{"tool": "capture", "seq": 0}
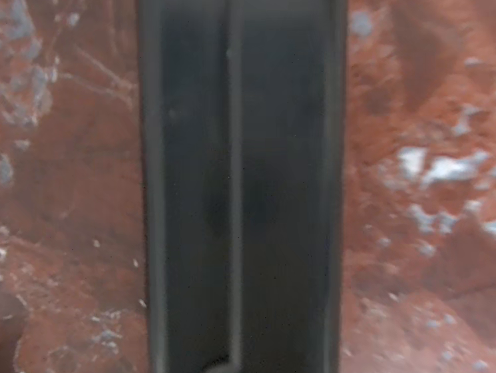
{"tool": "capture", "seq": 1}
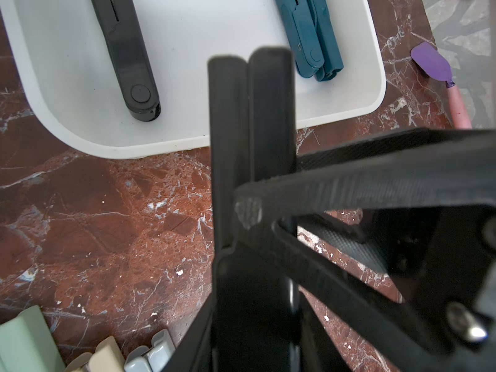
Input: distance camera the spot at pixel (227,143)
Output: The scene depth at the spot at pixel (227,143) is 0.072 meters.
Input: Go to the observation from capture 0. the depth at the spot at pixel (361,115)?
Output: The spot at pixel (361,115) lies at roughly 0.105 meters from the camera.
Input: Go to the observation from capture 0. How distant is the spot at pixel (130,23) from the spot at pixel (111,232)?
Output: The spot at pixel (130,23) lies at a distance from the spot at pixel (111,232) of about 0.044 meters.
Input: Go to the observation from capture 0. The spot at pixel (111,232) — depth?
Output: The scene depth at the spot at pixel (111,232) is 0.105 meters.
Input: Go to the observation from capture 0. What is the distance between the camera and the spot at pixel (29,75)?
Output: Measured from the camera, the spot at pixel (29,75) is 0.105 meters away.
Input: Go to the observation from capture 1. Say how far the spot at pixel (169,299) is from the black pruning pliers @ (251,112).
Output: Going straight from the spot at pixel (169,299) to the black pruning pliers @ (251,112) covers 0.216 meters.
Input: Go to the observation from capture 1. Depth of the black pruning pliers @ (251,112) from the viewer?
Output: The distance between the camera and the black pruning pliers @ (251,112) comes out to 0.071 meters.
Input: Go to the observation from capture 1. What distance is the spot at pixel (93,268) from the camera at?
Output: The spot at pixel (93,268) is at a depth of 0.202 meters.
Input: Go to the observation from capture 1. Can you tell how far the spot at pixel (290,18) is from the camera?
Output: The spot at pixel (290,18) appears at a camera distance of 0.279 meters.
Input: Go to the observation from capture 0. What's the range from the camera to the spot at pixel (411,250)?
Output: The estimated depth of the spot at pixel (411,250) from the camera is 0.106 meters.
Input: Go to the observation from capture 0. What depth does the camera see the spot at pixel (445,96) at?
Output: Looking through the camera, the spot at pixel (445,96) is about 0.105 meters away.
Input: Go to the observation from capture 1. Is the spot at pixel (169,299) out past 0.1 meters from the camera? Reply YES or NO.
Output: YES
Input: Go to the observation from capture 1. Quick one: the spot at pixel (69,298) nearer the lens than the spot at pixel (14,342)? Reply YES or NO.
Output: NO
